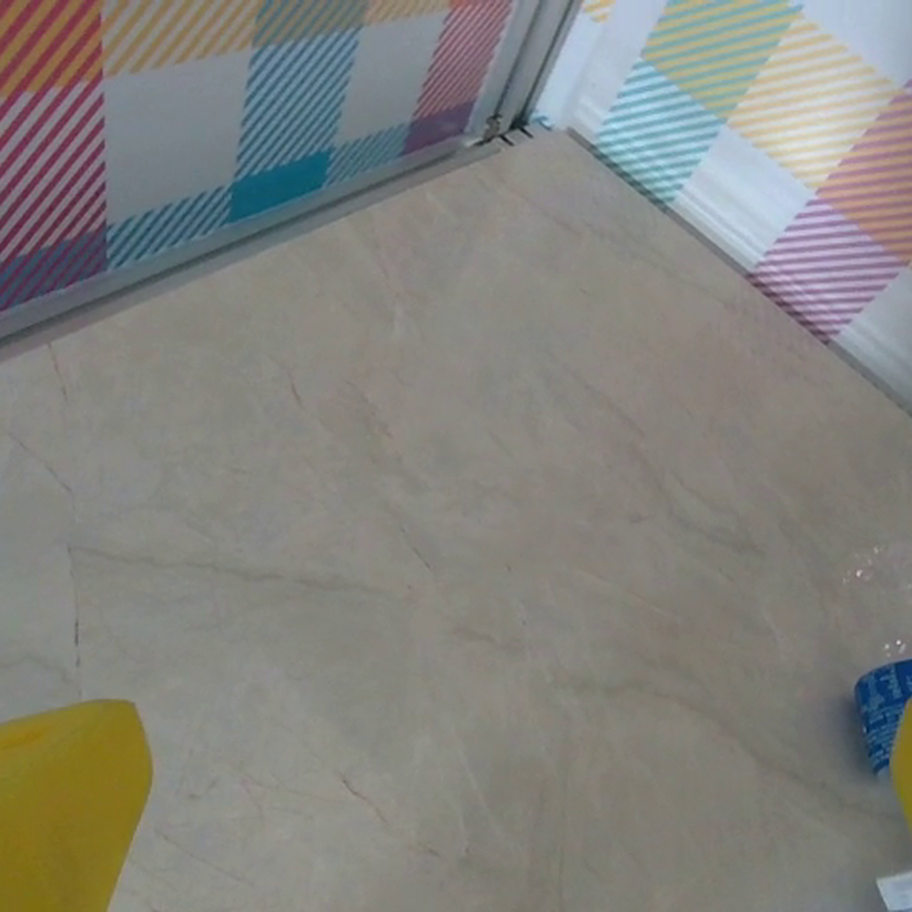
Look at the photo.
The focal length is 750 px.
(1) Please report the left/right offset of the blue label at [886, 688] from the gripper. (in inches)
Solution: 7.1 in right
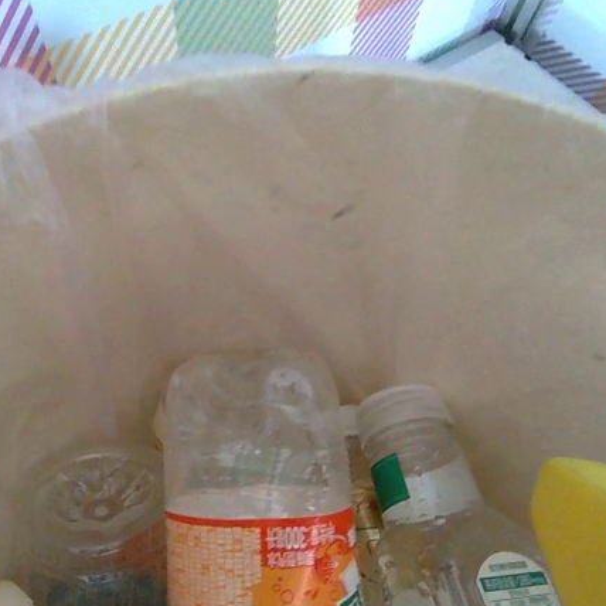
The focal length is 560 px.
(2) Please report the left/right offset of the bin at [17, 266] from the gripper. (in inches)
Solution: 2.3 in left
